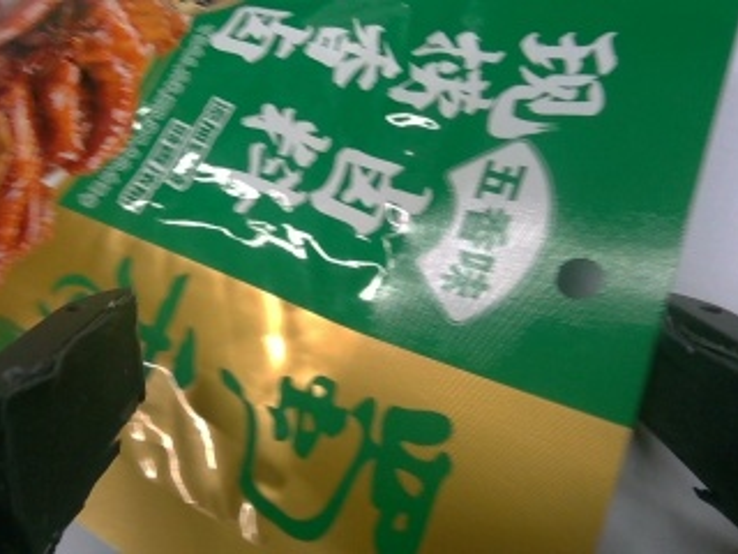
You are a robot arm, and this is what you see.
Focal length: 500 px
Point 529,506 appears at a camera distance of 85 mm.
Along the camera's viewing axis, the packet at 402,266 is 106 mm out.
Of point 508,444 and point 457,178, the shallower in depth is point 508,444.
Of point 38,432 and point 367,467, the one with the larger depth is point 367,467.
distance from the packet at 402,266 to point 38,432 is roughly 70 mm
